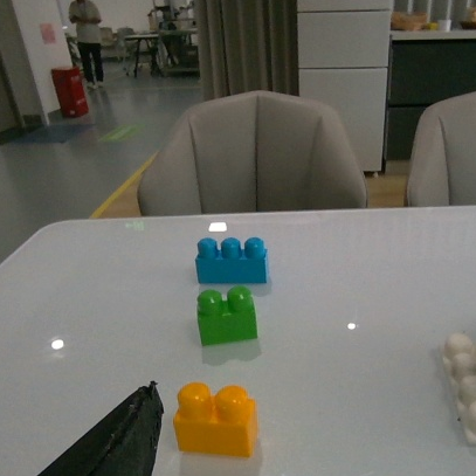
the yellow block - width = 6.9 cm
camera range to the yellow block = 38.1 cm
